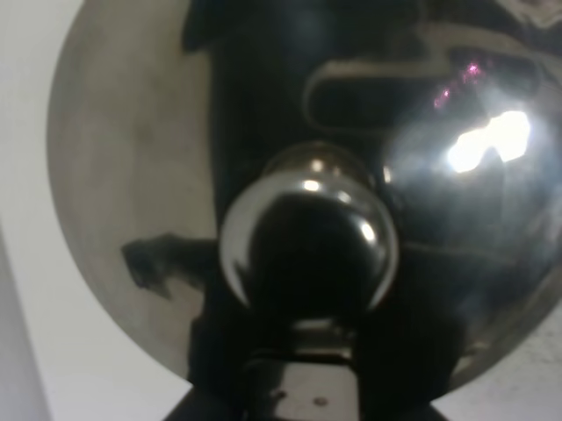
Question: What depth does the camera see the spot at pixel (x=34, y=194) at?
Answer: I'd estimate 31.3 centimetres.

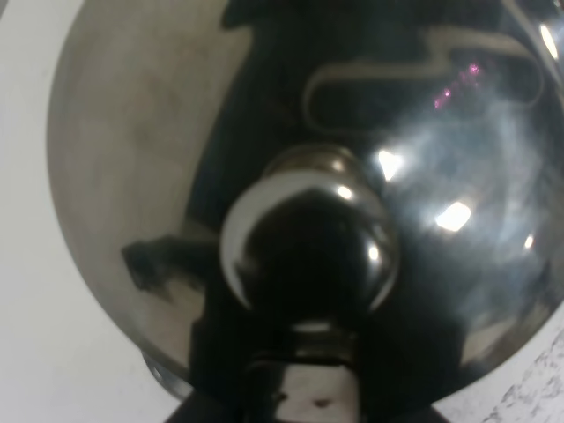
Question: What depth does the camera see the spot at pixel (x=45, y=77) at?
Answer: I'd estimate 34.0 centimetres.

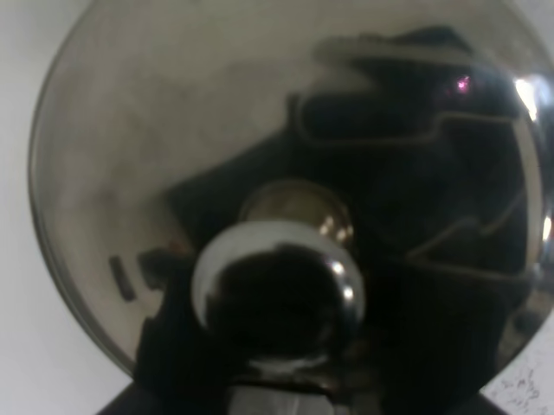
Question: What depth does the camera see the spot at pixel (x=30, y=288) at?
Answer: I'd estimate 18.7 centimetres.

